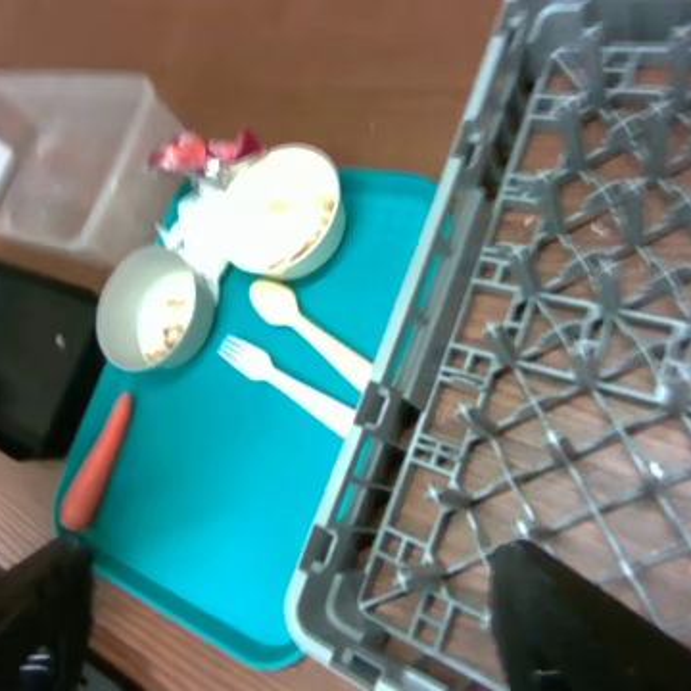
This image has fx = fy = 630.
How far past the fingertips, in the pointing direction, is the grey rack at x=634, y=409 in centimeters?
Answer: 27.4
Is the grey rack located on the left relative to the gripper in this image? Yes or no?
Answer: No
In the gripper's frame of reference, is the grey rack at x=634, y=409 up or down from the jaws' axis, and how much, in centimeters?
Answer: down by 13.3
